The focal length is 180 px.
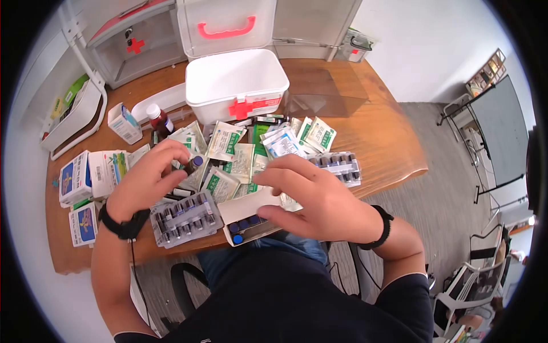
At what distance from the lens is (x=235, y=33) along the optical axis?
1.079 feet

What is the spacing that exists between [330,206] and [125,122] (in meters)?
0.42

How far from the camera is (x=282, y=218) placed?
0.597 feet

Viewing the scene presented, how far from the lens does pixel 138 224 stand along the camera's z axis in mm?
226

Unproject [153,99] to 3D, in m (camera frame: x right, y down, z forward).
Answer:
(-0.322, -0.192, 0.359)

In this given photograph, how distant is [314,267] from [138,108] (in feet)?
2.09

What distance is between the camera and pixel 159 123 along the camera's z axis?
0.32 meters

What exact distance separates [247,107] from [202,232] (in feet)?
0.86

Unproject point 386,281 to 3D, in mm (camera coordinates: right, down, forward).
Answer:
(203, 196, 217)

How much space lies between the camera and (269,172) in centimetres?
16.6

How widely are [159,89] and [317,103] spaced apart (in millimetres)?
454

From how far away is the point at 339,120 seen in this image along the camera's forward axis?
1.495 feet

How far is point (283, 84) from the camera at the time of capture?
0.33 metres

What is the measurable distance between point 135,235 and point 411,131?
869 millimetres

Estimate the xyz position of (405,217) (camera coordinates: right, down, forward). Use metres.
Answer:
(1.071, 0.372, 1.086)

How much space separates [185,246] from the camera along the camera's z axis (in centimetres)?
31.0

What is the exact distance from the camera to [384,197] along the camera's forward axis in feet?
3.80
